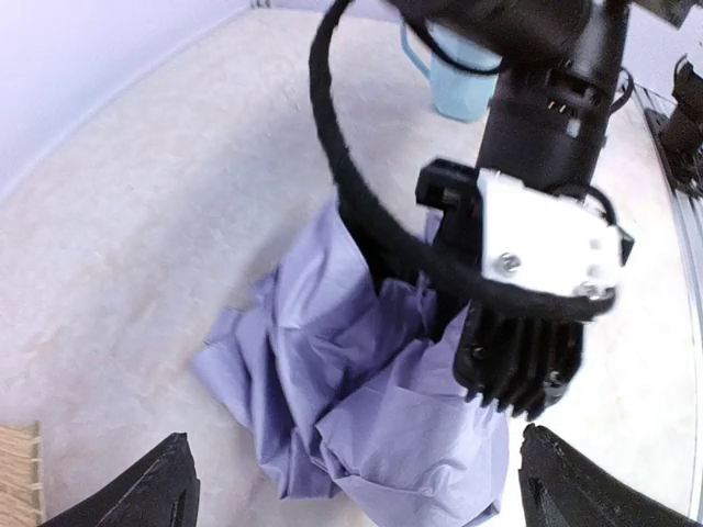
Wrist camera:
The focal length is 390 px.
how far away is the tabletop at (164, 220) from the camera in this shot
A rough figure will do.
around 30 cm
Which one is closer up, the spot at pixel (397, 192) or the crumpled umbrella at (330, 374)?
the crumpled umbrella at (330, 374)
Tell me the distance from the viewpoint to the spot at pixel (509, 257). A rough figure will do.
around 10 cm
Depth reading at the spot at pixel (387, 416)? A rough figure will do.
around 14 cm
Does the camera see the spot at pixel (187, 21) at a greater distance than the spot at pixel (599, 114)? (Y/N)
Y
